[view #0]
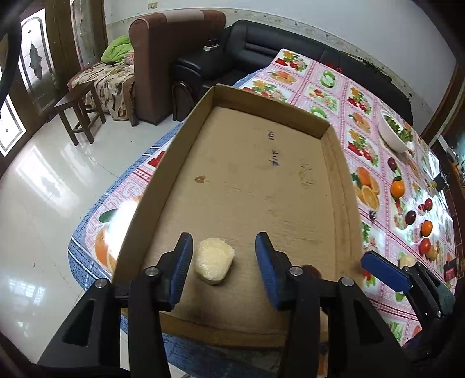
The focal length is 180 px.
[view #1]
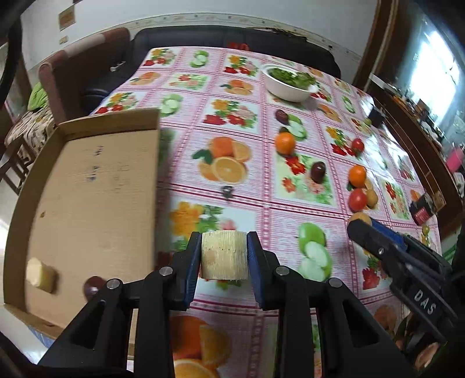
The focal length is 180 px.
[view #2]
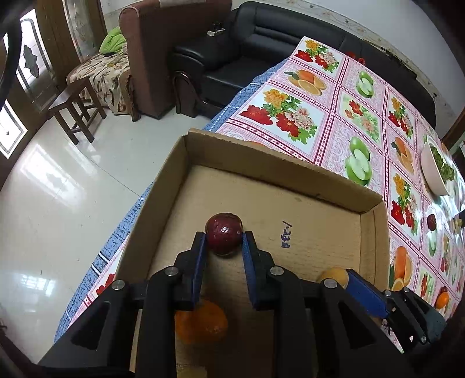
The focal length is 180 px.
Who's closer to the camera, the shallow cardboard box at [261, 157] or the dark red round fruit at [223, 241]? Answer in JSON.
{"result": "dark red round fruit"}
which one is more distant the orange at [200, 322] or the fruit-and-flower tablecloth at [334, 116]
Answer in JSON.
{"result": "fruit-and-flower tablecloth"}
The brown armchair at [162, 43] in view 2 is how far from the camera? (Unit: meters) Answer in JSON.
{"result_m": 0.771}
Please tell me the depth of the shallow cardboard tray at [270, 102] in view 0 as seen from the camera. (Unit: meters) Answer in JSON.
{"result_m": 0.249}
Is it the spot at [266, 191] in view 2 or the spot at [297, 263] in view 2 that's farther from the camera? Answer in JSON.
{"result": "spot at [266, 191] in view 2"}
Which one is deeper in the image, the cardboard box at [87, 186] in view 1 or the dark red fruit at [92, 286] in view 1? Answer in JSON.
{"result": "cardboard box"}
